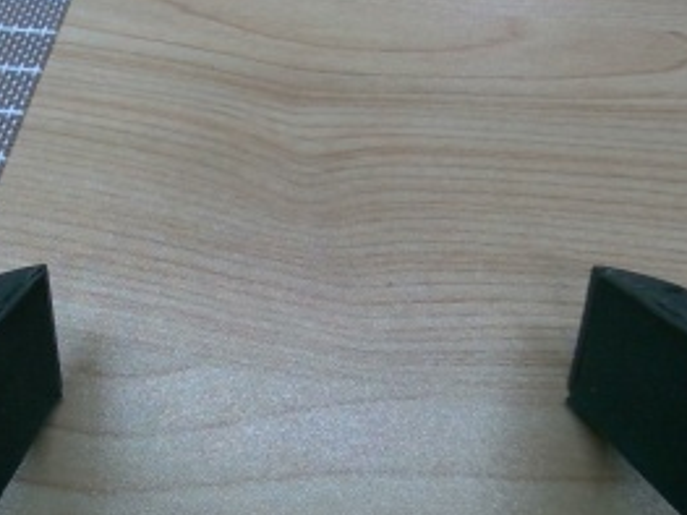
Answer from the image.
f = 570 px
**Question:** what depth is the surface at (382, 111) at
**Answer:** 12.9 centimeters.

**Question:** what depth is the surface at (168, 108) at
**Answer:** 12.3 centimeters.

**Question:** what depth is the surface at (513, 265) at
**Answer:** 11.5 centimeters.

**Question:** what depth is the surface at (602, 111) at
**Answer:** 13.7 centimeters.

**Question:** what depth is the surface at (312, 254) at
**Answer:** 11.1 centimeters.

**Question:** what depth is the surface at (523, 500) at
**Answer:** 9.6 centimeters.

